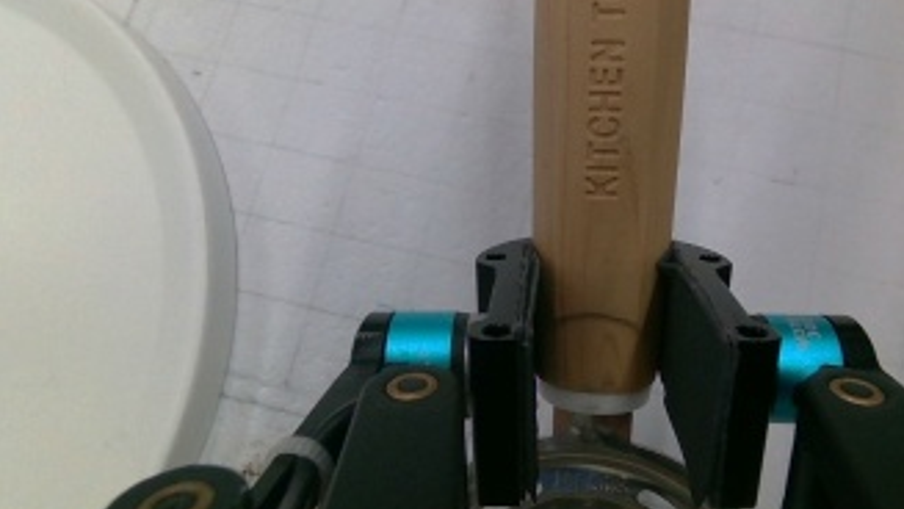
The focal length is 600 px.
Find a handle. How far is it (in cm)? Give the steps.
Pixel: (609, 112)
Edges: (534, 167), (675, 172)
Size in the image = √((675 − 534)² + (172 − 167)²) = 141 px
Physical size ≈ 2.2 cm
Depth = focal length × physical size / size in the image = 600 × 2.2 / 141 = 9.4 cm
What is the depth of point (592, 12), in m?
0.085
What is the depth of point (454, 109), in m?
0.157
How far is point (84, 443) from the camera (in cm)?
13.0
